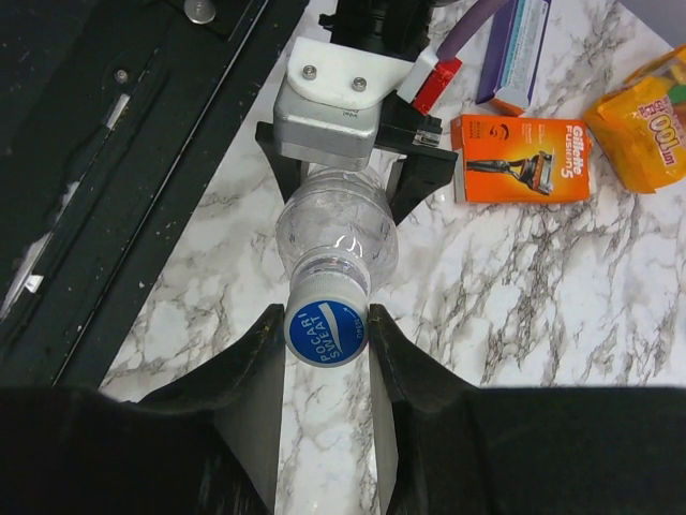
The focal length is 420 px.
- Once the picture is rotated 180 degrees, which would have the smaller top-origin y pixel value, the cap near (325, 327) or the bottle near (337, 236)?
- the cap
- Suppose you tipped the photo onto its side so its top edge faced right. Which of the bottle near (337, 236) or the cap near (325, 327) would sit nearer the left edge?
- the cap
